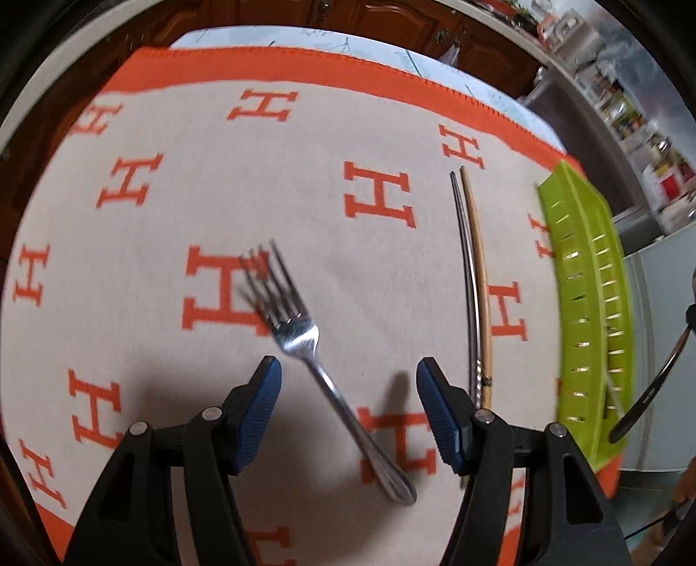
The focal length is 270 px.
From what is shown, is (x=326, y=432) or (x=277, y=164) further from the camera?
(x=277, y=164)

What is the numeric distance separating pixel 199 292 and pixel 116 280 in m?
0.058

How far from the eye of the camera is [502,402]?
0.487ft

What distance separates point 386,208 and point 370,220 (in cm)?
1.6

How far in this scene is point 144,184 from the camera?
5.03 inches

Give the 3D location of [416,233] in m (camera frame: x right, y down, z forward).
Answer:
(0.044, -0.039, 0.163)

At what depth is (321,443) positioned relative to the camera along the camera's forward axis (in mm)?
119

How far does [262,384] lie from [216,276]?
0.065 m

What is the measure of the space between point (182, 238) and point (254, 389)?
0.315 ft

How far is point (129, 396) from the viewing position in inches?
3.90

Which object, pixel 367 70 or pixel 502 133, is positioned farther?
pixel 502 133

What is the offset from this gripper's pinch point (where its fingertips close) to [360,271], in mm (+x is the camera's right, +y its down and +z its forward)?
(8, -48, 17)

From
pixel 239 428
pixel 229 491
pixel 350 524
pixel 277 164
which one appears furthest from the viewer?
pixel 277 164

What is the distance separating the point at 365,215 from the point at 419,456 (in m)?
0.146

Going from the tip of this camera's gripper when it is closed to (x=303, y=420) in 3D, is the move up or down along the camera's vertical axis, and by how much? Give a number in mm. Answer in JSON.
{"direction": "down", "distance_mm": 27}

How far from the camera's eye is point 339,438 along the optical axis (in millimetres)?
122

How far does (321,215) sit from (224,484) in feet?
0.454

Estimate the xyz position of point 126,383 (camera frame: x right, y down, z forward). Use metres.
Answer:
(-0.117, 0.047, 0.100)

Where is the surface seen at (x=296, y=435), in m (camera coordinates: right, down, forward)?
(-0.025, 0.069, 0.118)

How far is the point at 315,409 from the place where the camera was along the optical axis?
4.84 inches

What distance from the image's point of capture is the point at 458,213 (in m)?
0.178

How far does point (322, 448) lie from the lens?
0.118m

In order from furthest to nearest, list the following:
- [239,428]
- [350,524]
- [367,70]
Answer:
[367,70] → [350,524] → [239,428]

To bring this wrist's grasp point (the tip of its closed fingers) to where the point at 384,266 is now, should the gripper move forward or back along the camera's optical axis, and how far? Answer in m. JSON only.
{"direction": "forward", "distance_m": 0.021}

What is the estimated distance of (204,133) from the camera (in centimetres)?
14.7

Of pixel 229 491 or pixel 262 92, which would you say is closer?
pixel 229 491

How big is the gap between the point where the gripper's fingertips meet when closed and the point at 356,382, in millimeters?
11
